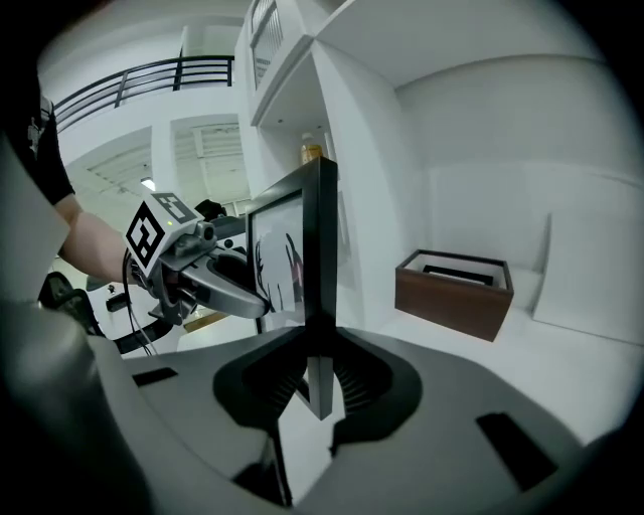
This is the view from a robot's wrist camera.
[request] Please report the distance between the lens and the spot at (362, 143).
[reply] Roughly 183 millimeters.
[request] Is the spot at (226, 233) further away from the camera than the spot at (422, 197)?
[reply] Yep.
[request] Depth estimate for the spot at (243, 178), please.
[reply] Roughly 3418 millimeters.
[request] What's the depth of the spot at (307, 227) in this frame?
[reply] Roughly 97 millimeters.
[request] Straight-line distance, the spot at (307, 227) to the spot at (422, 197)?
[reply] Roughly 348 millimeters.
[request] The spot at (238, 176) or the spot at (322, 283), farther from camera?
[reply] The spot at (238, 176).
